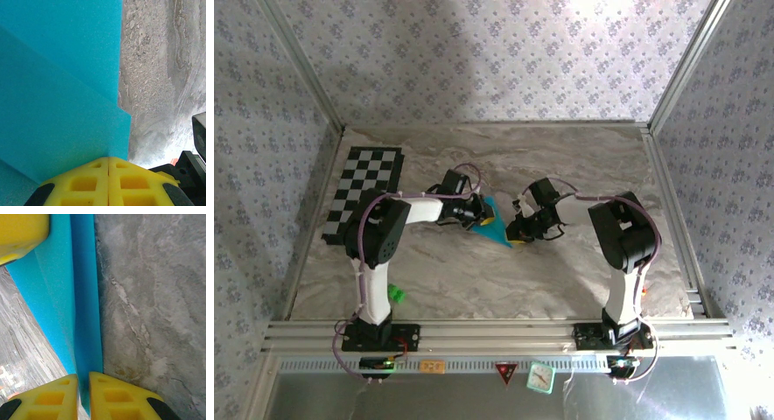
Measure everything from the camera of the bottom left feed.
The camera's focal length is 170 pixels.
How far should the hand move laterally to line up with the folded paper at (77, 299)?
left: 3 mm
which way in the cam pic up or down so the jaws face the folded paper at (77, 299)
up
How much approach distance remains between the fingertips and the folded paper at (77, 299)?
6 mm
